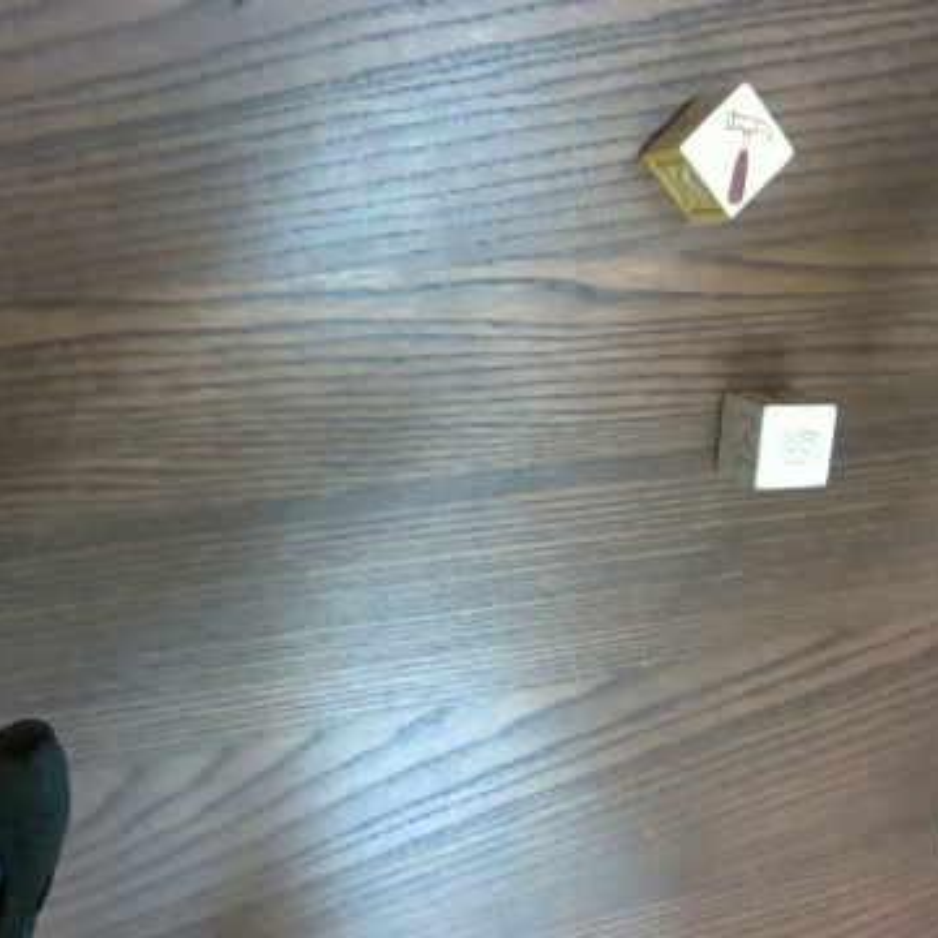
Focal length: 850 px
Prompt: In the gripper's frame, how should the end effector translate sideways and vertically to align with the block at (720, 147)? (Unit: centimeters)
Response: Right: 7.1 cm / up: 4.7 cm

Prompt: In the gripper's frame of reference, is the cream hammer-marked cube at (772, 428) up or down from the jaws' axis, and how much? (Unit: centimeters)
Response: Down: 4.5 cm

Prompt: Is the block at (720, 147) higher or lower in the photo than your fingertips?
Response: Higher

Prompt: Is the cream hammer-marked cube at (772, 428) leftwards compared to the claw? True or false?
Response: False

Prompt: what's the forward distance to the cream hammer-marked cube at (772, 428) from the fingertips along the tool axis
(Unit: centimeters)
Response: ~20.3 cm

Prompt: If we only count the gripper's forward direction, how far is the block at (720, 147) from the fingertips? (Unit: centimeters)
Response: ~21.2 cm

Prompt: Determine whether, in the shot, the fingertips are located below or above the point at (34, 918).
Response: Above

